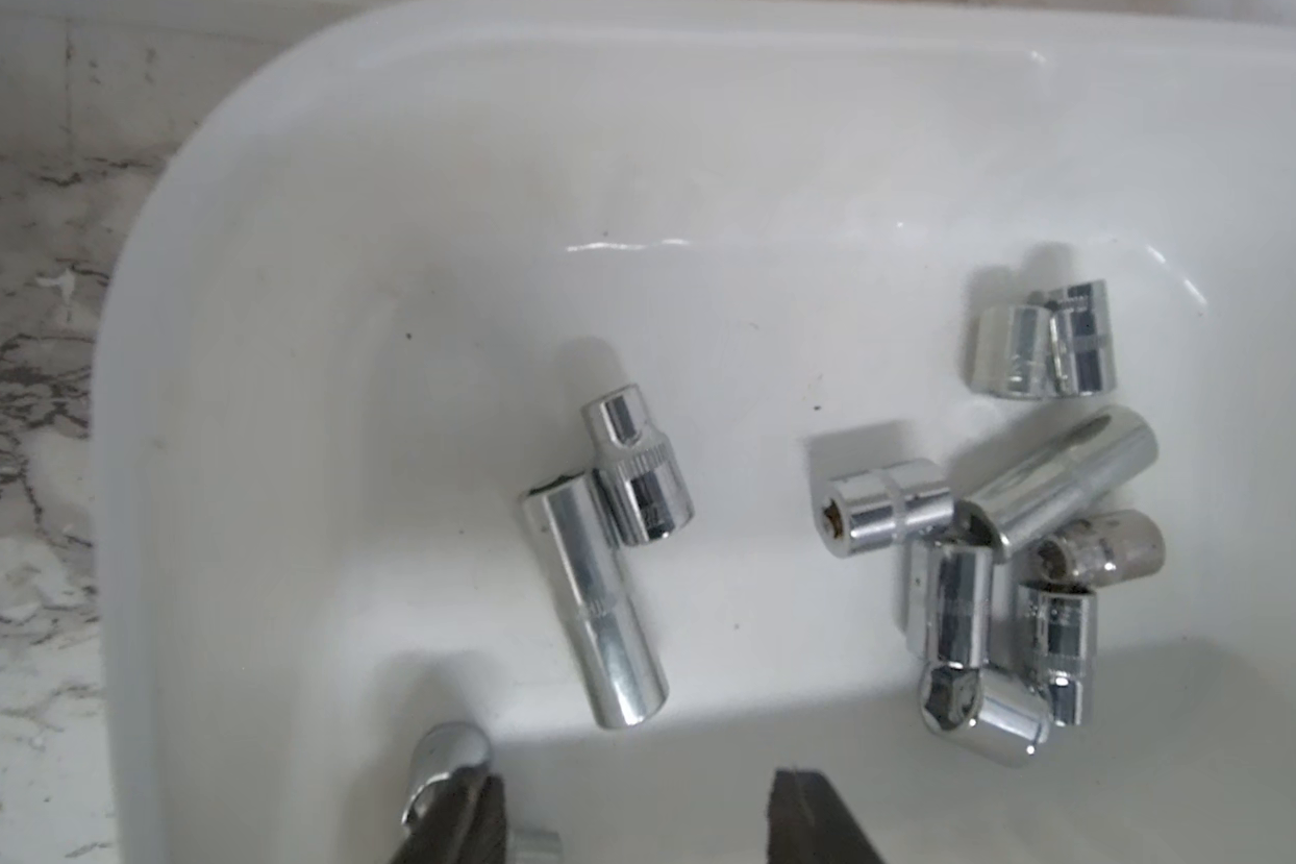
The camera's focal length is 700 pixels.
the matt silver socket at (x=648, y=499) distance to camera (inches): 6
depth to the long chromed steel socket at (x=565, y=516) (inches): 6
